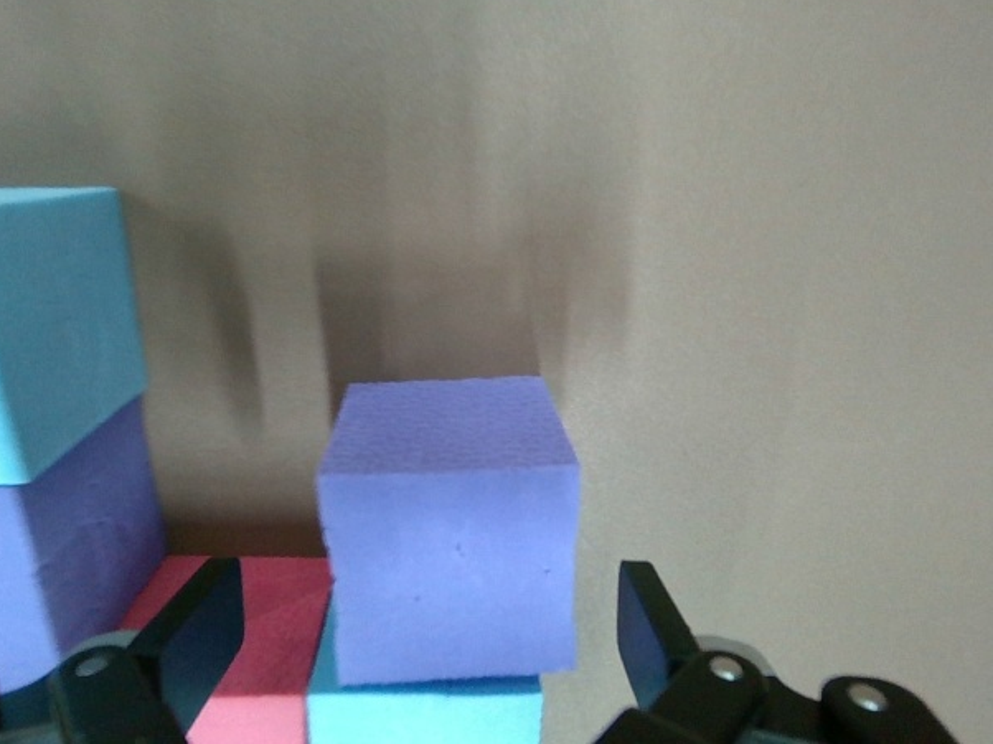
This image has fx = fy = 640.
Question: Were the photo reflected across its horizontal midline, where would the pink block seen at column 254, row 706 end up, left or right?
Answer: left

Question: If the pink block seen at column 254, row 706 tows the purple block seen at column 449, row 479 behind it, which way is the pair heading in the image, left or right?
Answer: left

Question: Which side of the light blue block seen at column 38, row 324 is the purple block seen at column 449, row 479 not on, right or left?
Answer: left

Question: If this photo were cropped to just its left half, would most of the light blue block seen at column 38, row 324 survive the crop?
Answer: yes

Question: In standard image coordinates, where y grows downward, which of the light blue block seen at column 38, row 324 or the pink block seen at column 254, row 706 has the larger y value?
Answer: the pink block

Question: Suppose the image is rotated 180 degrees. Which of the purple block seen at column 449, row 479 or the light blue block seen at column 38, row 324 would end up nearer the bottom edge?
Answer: the light blue block

